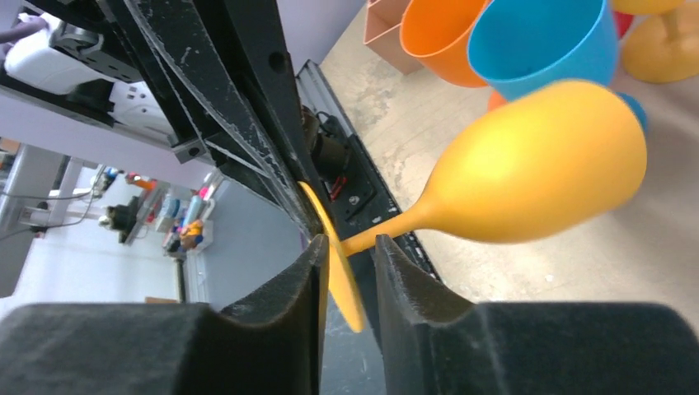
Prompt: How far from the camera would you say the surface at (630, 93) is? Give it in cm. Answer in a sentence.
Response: The range from the camera to the surface at (630, 93) is 32.4 centimetres.

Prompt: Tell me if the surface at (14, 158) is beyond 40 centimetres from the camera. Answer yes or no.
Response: yes

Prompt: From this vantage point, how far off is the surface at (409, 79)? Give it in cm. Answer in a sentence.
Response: Relative to the camera, the surface at (409, 79) sits at a depth of 53.2 centimetres.

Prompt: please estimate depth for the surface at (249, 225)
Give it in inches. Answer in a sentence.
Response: Measured from the camera, the surface at (249, 225) is 29.4 inches away.

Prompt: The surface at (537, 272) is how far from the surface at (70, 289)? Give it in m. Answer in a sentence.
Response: The distance from the surface at (70, 289) to the surface at (537, 272) is 3.066 metres.

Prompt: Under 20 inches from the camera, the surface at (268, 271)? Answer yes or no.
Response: no

